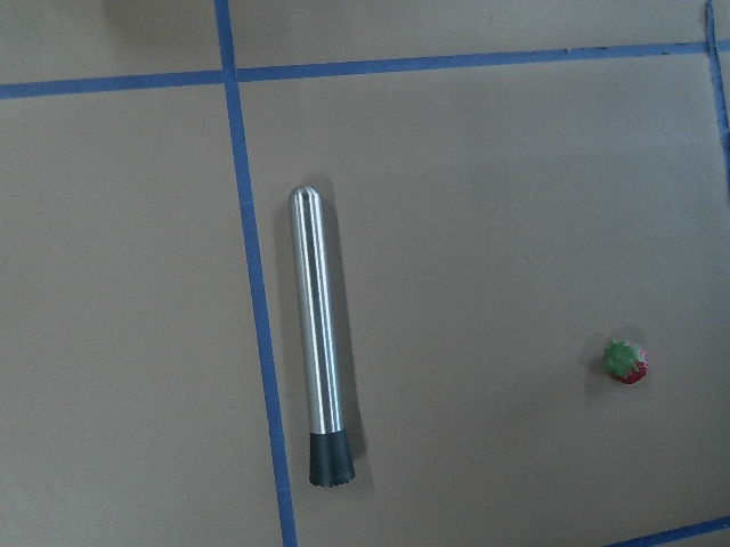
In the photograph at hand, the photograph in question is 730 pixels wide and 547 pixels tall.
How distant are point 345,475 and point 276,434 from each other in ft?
0.187

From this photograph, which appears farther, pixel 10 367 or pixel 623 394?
pixel 623 394

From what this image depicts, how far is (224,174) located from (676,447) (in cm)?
41.7

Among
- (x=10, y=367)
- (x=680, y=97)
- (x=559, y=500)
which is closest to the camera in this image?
(x=10, y=367)

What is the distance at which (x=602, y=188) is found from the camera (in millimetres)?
427

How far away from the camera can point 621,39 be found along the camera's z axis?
1.423 ft

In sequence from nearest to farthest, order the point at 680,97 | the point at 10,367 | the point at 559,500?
the point at 10,367 < the point at 559,500 < the point at 680,97

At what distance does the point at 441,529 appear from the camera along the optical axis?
15.69 inches

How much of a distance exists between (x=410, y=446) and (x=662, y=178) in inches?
11.76

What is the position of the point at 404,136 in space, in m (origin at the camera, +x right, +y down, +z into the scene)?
(0.029, -0.107, 0.403)

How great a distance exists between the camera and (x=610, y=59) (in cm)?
43.2

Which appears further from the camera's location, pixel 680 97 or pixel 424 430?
pixel 680 97

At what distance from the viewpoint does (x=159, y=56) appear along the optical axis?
0.375 metres

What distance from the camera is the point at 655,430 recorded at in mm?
429

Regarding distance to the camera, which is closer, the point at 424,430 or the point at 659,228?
the point at 424,430

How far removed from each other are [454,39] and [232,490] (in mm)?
375

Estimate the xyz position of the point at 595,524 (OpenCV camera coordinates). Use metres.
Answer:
(0.182, 0.196, 0.418)

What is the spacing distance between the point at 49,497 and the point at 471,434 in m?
0.299

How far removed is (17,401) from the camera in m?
0.355

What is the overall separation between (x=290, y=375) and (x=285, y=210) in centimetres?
12.0

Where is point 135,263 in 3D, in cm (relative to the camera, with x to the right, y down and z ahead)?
(-16.0, -0.9, 36.9)

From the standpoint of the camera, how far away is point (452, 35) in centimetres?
41.1

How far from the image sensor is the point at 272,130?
0.387m
